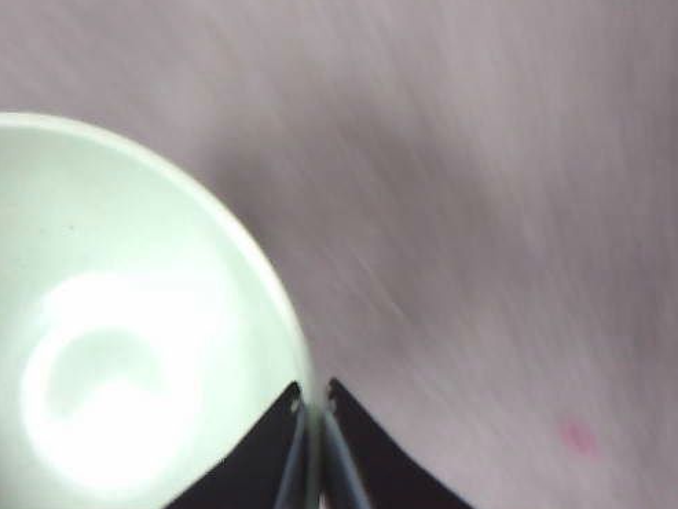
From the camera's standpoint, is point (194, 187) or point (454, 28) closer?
point (194, 187)

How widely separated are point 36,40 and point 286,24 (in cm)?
13.2

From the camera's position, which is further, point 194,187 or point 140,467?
point 140,467

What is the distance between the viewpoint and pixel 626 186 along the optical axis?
0.738 feet

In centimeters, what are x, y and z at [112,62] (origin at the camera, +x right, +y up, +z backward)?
(-10.7, 9.0, -29.3)

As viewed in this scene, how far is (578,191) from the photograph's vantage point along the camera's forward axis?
229 mm

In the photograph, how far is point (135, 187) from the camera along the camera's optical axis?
0.150 m

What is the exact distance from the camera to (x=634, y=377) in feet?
0.695

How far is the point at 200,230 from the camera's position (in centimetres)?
15.2

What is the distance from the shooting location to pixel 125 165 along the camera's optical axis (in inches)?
5.72

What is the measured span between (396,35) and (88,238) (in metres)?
0.157

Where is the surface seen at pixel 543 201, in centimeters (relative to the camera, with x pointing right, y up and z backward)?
(7.5, 1.9, -23.1)

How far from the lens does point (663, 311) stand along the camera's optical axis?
214mm

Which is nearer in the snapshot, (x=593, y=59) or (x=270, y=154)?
(x=593, y=59)

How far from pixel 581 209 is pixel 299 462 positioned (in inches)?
6.44

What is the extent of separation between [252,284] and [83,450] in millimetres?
74

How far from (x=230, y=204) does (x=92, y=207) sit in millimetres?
109

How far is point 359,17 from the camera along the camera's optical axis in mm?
264

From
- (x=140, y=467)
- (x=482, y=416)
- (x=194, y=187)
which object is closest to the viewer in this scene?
(x=194, y=187)

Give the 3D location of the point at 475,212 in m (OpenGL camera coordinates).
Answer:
(0.051, 0.016, -0.237)

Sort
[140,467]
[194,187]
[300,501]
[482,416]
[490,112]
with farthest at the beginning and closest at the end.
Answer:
[490,112] → [482,416] → [140,467] → [194,187] → [300,501]

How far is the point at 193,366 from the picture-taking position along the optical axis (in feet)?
0.555

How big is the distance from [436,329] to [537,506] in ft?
0.225
